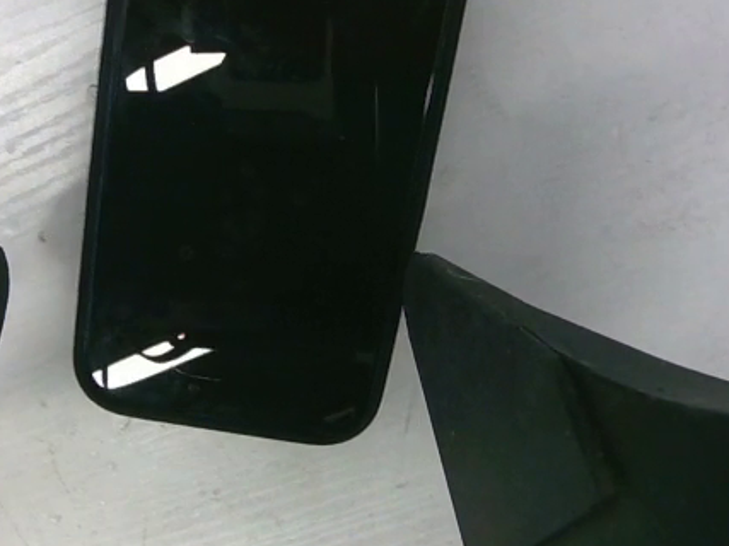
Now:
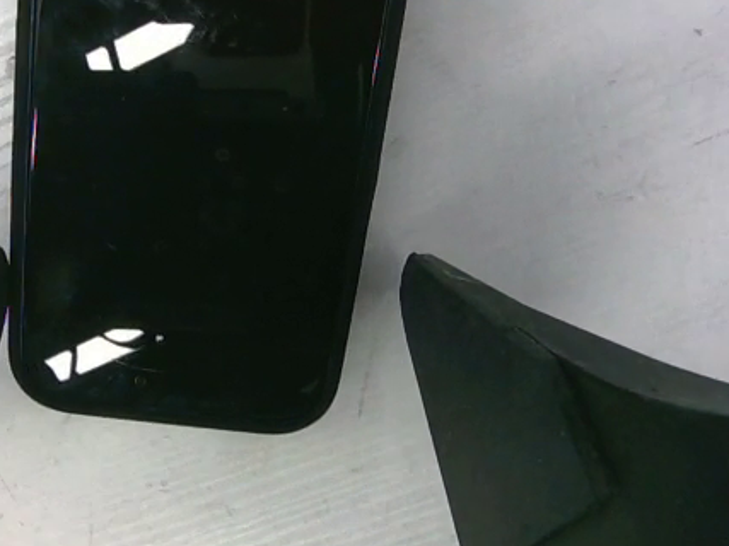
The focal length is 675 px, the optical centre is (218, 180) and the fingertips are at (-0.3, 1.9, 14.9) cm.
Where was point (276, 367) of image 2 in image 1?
[325, 380]
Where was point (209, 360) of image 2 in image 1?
[260, 371]
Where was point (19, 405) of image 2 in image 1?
[83, 409]
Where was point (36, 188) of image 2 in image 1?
[108, 205]
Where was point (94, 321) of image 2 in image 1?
[153, 329]
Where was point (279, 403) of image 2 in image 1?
[327, 414]
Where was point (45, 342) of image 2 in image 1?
[108, 348]
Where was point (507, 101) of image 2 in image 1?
[549, 133]
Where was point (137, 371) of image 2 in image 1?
[192, 378]
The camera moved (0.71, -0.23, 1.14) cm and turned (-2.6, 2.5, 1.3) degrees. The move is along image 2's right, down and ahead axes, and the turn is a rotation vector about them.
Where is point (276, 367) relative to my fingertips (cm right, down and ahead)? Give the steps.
In image 1: (325, 380)
Lens distortion: small
Corrected for the turn = (325, 380) rotated by (2.6, -2.5, -1.3) degrees = (298, 344)
Parallax in y = 344 - 367 = -23 px
Pixels from centre = 344 - 180 = 164 px
Depth = (focal length × move down - pixels from centre × move ahead) / parallax = (675 × (-0.23) - 164 × 1.14) / (-23) = (-155.25 - 186.96) / (-23) = -342.21 / (-23) = 14.9 cm
Right of the camera = (x - centre x) × depth / focal length = (276 - 218) × 14.9 / 675 = 1.3 cm
Down from the camera = (y - centre y) × depth / focal length = (367 - 180) × 14.9 / 675 = 4.1 cm
From the fingertips = (right, down, depth) - fingertips = (1.3, 4.1, 14.9) - (-0.3, 1.9, 14.9) = (1.6, 2.2, 0.0) cm
Is that point where the fingertips would close? maybe
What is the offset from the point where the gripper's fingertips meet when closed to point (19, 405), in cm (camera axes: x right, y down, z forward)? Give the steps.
In image 1: (83, 409)
Lens distortion: small
Corrected for the turn = (83, 409) rotated by (2.6, -2.5, -1.3) degrees = (59, 381)
Parallax in x = 59 - 19 = 40 px
Pixels from centre = 59 - 218 = -159 px
Depth = (focal length × move right - pixels from centre × move ahead) / parallax = (675 × 0.71 - (-159) × 1.14) / 40 = (479.25 - (-181.26)) / 40 = 660.51 / 40 = 16.5 cm
Right of the camera = (x - centre x) × depth / focal length = (19 - 218) × 16.5 / 675 = -4.9 cm
Down from the camera = (y - centre y) × depth / focal length = (405 - 180) × 16.5 / 675 = 5.5 cm
From the fingertips = (right, down, depth) - fingertips = (-4.9, 5.5, 16.5) - (-0.3, 1.9, 14.9) = (-4.6, 3.6, 1.6) cm
Is that point where the fingertips would close? no
